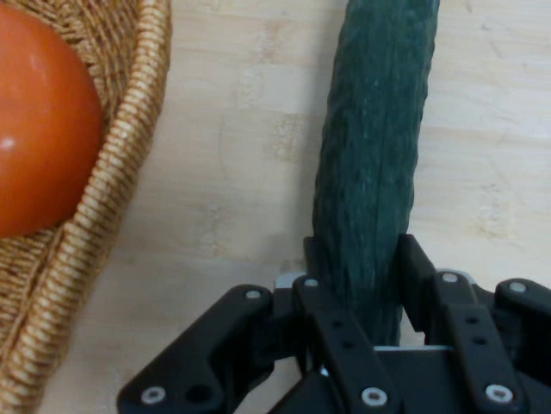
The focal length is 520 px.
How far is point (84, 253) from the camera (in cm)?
14.8
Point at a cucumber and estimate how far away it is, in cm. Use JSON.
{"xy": [383, 58], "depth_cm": 19.4}
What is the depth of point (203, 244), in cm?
21.6
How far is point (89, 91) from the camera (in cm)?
19.0
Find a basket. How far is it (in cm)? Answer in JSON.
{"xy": [115, 29], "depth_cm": 23.5}
